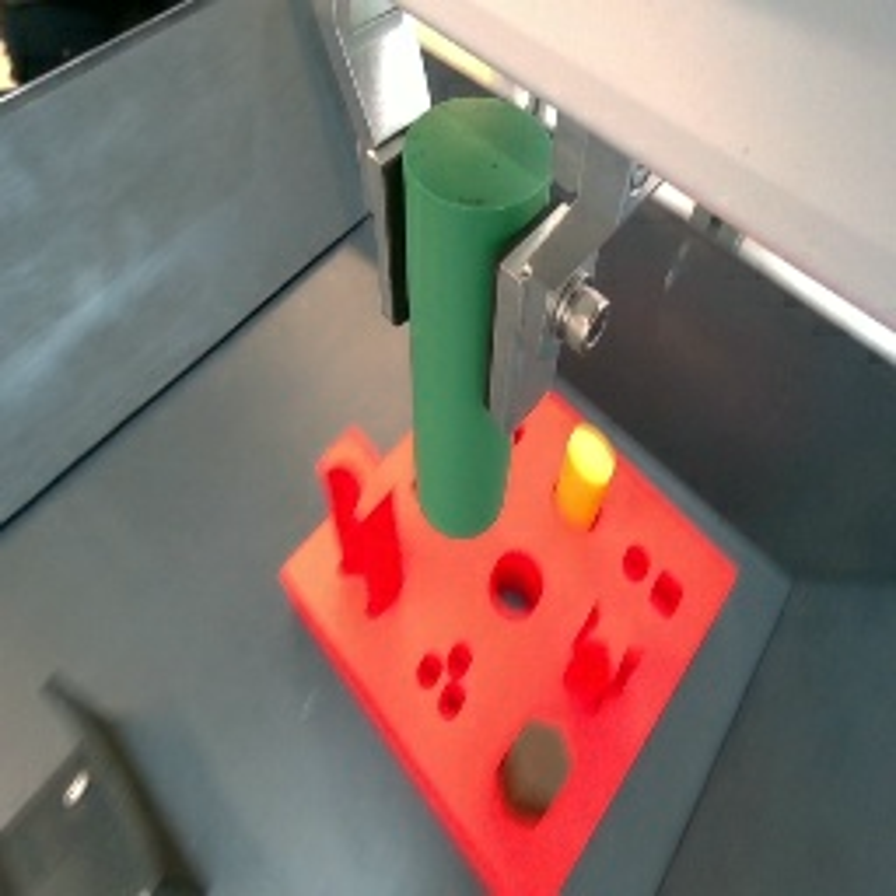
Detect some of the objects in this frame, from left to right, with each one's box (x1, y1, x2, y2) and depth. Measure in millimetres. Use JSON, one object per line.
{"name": "red board with holes", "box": [280, 396, 735, 896], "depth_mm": 361}
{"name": "yellow cylinder peg", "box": [556, 424, 616, 532], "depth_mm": 364}

